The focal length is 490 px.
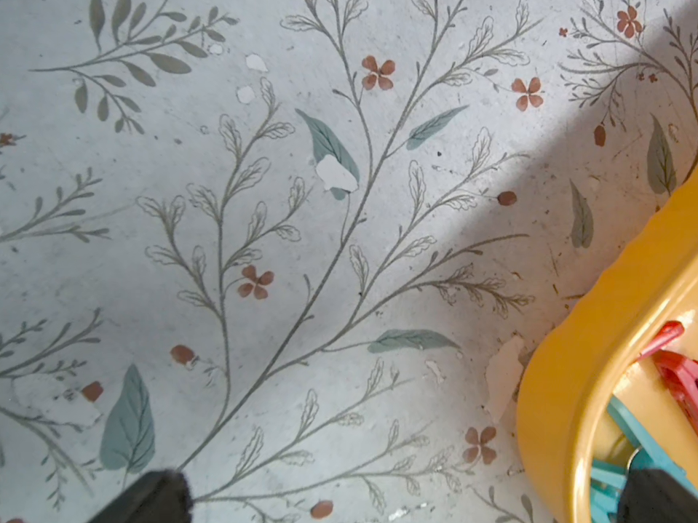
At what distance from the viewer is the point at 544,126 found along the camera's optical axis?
18.7 cm

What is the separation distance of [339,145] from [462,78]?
0.06 metres

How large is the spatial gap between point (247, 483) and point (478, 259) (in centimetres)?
11.3

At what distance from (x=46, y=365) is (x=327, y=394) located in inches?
3.67

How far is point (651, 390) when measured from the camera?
18.8 centimetres

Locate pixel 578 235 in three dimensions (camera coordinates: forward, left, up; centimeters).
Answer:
(18.8, -9.4, 1.0)

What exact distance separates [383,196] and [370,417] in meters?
0.08

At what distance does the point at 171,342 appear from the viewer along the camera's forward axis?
0.19 metres

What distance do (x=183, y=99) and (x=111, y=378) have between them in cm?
9.5

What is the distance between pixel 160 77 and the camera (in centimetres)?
18.6

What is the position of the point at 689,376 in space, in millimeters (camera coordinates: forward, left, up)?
(178, -135, -43)

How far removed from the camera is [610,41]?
18.7 cm

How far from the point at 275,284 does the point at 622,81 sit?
0.531ft

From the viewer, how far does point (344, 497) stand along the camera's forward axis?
0.19 meters

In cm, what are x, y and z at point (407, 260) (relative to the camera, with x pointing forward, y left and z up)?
(18.7, -2.3, 0.1)

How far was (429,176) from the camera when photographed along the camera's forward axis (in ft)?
0.61

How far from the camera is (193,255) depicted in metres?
0.19

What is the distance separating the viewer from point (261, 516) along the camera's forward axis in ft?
0.62
